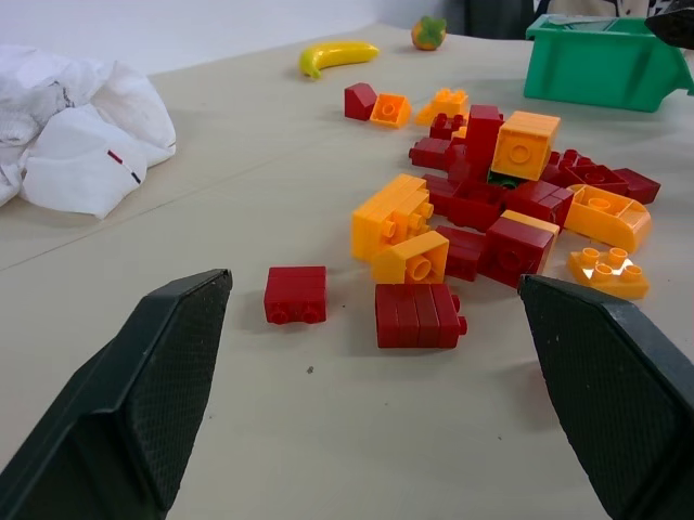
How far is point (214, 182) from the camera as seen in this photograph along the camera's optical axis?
13.90 inches

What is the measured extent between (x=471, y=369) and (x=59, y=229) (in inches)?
11.42

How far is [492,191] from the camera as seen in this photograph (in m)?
0.283

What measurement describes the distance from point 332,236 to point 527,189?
0.421 ft

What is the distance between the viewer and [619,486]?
67 mm

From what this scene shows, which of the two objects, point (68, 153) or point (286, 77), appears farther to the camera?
point (286, 77)

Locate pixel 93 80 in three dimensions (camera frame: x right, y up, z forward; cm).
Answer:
(-21.8, 15.6, 36.5)

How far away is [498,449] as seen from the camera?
164 mm

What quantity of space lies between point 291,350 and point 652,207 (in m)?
0.283

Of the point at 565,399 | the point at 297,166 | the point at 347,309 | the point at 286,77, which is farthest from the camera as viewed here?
the point at 286,77

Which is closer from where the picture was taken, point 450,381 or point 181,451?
point 181,451

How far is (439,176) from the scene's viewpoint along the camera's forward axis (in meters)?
0.348

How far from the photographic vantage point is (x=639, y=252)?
262 millimetres

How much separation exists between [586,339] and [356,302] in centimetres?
16.3

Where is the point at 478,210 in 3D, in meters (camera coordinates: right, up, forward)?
(0.085, 0.032, 0.274)

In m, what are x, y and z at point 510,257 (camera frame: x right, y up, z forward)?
(0.088, 0.002, 0.230)

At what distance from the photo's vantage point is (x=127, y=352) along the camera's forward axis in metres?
0.063

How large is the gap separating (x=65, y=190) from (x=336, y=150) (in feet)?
0.730

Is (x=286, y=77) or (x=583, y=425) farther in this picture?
(x=286, y=77)

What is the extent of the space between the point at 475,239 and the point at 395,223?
4.7cm

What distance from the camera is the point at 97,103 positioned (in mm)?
355

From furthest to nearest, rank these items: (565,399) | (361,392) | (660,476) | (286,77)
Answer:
(286,77) > (361,392) > (565,399) > (660,476)

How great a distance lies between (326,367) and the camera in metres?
0.200
